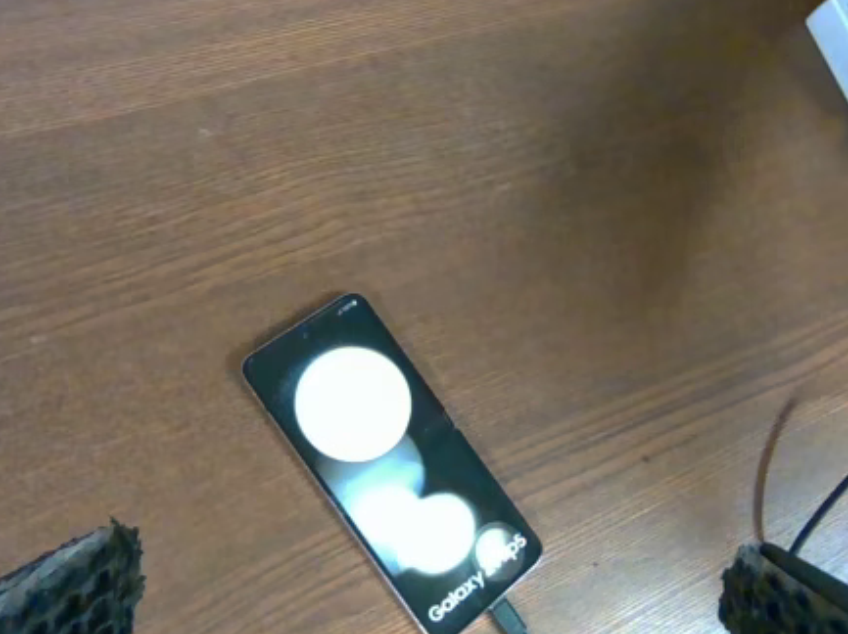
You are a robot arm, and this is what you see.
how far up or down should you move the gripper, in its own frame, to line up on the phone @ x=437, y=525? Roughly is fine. 14cm down
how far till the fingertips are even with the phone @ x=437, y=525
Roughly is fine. 17cm
